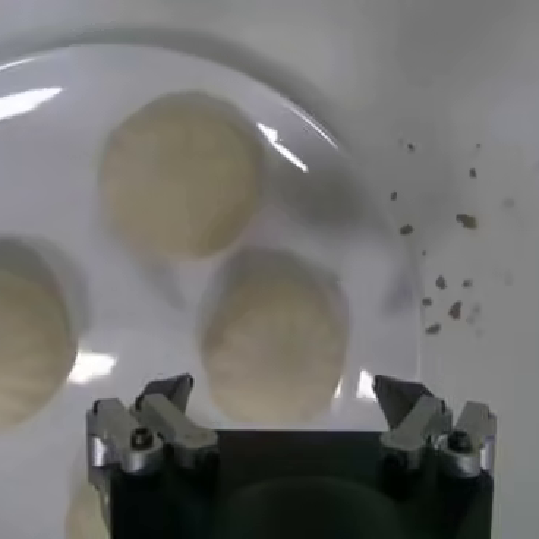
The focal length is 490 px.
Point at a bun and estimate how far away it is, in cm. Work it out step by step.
Pixel: (274, 336)
Endpoints: (202, 344), (344, 344)
Size in the image = 344 - 202 = 142 px
Physical size: about 8.4 cm
Depth = focal length * physical size / size in the image = 490 * 8.4 / 142 = 29.0 cm
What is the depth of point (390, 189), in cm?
30.0
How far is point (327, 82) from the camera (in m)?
0.288
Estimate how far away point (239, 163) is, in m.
0.253
